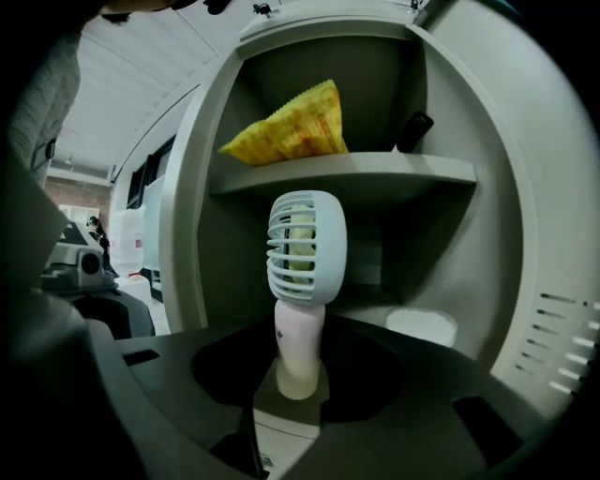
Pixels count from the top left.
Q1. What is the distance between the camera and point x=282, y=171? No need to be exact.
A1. about 123 millimetres

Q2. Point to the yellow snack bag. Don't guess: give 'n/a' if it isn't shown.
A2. x=292, y=127

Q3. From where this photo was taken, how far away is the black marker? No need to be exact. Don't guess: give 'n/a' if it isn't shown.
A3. about 75 millimetres

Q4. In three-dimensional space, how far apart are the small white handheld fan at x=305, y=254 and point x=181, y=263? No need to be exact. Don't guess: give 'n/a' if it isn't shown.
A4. about 100 millimetres

